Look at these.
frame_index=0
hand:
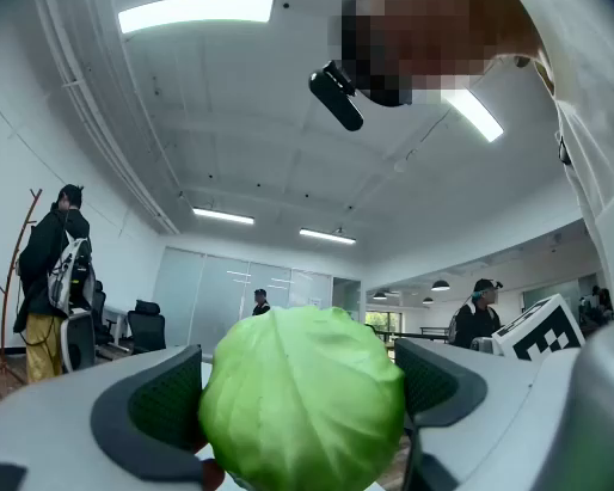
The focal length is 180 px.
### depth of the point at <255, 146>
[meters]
2.66 m

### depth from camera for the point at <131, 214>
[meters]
2.38 m

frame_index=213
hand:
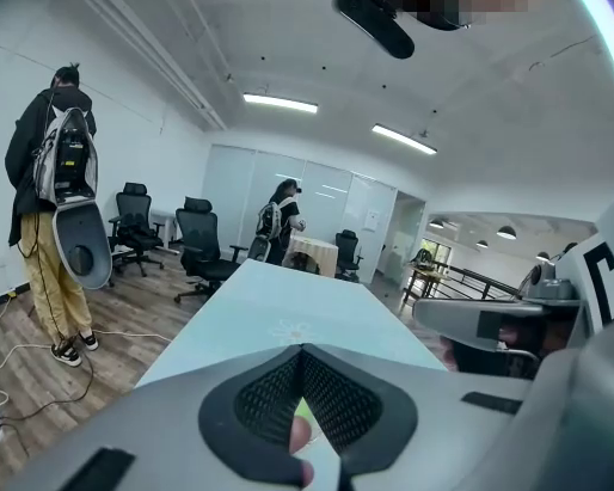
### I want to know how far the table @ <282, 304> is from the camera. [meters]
0.65 m

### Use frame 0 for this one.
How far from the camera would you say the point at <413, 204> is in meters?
3.57 m

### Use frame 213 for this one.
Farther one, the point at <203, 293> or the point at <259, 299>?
The point at <203, 293>

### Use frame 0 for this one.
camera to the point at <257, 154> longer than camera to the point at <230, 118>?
Yes

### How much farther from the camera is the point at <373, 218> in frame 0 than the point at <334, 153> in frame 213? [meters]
0.68 m

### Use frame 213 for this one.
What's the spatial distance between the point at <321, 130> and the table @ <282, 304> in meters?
3.85 m

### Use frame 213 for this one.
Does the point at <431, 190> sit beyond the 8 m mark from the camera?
No

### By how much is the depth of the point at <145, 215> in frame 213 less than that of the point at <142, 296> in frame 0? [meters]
0.89 m

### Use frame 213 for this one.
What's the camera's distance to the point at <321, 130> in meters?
3.45 m

